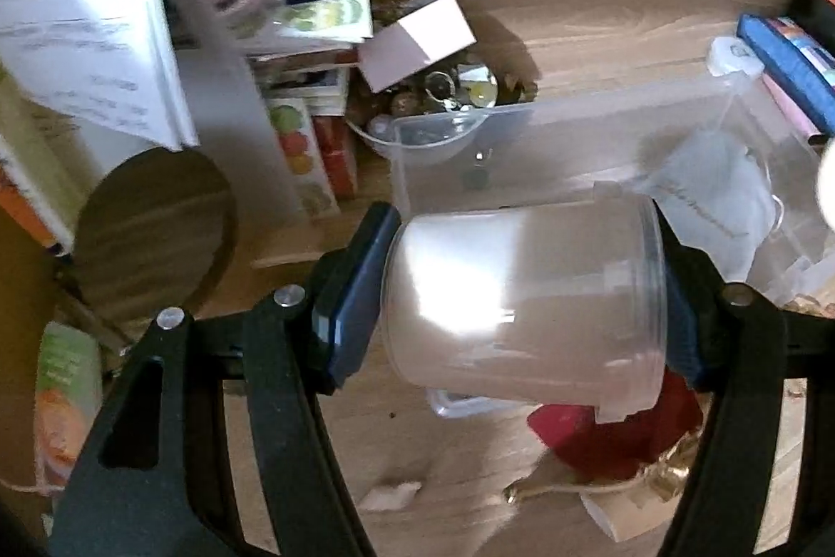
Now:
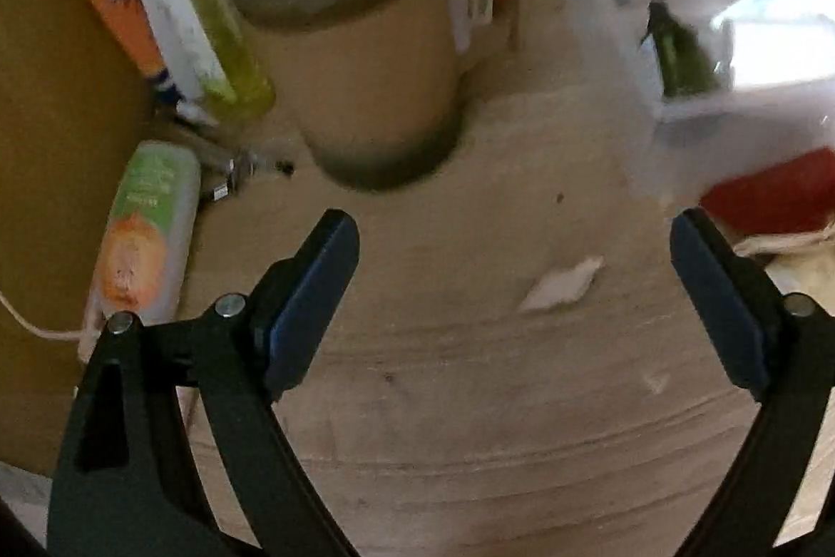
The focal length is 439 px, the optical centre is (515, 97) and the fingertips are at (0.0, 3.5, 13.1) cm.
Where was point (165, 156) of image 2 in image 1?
[69, 339]
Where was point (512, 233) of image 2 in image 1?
[350, 441]
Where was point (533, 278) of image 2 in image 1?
[369, 483]
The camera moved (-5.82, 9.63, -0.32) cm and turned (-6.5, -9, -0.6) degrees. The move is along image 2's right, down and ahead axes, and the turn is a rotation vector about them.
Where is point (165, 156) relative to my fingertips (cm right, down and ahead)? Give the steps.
In image 1: (69, 339)
Lens distortion: too large to triangulate
Depth by eye ≈ 18.7 cm
Right of the camera ≈ -19.7 cm
Down from the camera ≈ 3.3 cm
Offset = (right, down, depth) − fingertips = (-19.7, 3.3, 18.7) − (0.0, 3.5, 13.1) = (-19.7, -0.2, 5.6) cm
Between the fingers? no
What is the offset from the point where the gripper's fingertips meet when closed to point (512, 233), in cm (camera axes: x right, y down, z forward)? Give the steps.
In image 1: (350, 441)
Lens distortion: too large to triangulate
Depth by eye ≈ 19.7 cm
Right of the camera ≈ -0.1 cm
Down from the camera ≈ 6.3 cm
Offset = (right, down, depth) − fingertips = (-0.1, 6.3, 19.7) − (0.0, 3.5, 13.1) = (-0.1, 2.8, 6.6) cm
Between the fingers? no
